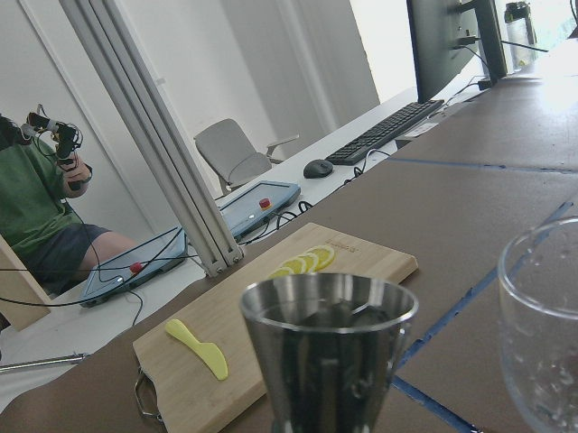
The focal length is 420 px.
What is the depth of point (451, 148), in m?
0.79
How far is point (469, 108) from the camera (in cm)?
94.3
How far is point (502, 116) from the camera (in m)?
0.82
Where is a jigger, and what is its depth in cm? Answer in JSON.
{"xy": [328, 333], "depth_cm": 15.5}
